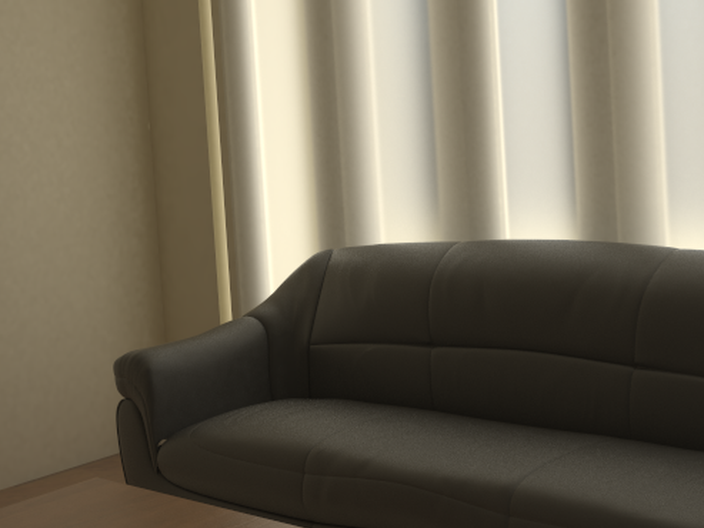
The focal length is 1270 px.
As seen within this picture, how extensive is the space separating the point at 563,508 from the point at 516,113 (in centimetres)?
154

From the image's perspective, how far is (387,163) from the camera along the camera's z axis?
445cm

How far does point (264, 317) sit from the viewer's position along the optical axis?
428cm

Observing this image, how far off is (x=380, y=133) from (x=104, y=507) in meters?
1.95

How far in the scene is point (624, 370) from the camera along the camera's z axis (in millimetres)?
3467

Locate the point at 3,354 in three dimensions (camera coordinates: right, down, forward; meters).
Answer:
(-1.32, 0.34, 4.77)

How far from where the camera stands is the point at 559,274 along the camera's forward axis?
364 cm

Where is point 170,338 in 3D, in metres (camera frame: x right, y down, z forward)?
(-0.77, 0.32, 5.37)

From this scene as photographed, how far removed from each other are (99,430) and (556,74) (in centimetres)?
240

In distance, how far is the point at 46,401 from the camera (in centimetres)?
493

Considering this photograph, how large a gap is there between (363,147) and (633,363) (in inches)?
56.7

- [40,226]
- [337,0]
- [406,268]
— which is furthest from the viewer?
[40,226]

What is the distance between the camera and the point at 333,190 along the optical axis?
4633 millimetres

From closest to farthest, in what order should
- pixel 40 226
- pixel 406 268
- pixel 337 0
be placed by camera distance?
pixel 406 268 < pixel 337 0 < pixel 40 226

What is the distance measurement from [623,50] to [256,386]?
158cm

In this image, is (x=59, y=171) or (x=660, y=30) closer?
(x=660, y=30)

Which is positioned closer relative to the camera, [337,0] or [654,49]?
[654,49]

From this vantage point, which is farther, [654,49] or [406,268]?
[406,268]

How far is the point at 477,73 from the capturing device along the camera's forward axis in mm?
4156

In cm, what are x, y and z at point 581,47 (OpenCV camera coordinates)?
(71, -67, 390)

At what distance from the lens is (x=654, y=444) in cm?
334

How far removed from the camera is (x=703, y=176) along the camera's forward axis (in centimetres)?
370

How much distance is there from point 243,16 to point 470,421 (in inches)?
78.1
